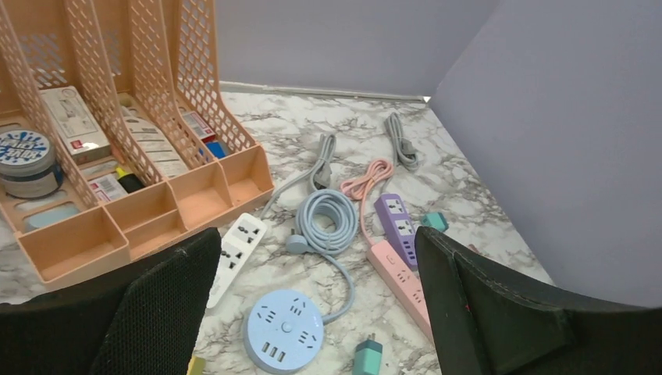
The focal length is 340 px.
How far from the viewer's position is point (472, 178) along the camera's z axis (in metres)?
0.916

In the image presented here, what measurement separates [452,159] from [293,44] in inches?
20.20

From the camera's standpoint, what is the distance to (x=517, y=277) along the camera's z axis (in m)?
0.090

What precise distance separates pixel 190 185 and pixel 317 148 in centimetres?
30.9

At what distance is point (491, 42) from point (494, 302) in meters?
1.018

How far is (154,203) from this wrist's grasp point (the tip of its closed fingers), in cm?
39.9

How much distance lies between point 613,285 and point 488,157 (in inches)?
16.32

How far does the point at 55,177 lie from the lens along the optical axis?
0.456m

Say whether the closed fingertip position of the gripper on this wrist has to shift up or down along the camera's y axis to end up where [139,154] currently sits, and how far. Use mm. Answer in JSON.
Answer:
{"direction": "up", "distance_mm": 71}

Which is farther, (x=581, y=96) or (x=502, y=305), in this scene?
(x=581, y=96)

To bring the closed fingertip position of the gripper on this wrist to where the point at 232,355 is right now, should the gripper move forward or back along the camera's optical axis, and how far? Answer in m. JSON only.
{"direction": "forward", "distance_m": 0.295}

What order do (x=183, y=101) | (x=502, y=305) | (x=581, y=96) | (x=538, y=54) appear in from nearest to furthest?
(x=502, y=305), (x=183, y=101), (x=581, y=96), (x=538, y=54)

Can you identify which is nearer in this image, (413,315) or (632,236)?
(413,315)

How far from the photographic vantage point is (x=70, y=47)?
1.586ft

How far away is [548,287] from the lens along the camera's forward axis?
0.082 meters

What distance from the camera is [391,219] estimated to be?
0.663 meters

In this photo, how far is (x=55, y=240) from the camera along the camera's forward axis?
389mm

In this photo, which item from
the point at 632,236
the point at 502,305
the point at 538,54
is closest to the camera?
the point at 502,305

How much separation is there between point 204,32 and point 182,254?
0.525 meters

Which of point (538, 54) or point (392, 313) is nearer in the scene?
point (392, 313)

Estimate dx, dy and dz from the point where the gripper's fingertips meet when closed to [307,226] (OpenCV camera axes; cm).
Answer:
(-3.7, 3.9, 40.7)

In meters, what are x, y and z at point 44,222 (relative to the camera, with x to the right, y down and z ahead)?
(-0.377, 0.039, 0.435)

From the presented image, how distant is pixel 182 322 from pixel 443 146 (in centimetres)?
93.2

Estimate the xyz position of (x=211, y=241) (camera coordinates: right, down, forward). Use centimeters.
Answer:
(-4.9, 2.0, 13.6)

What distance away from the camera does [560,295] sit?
0.248 ft

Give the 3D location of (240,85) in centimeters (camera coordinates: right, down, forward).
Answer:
(-21.3, -24.0, 76.3)

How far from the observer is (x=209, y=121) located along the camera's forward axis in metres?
0.632
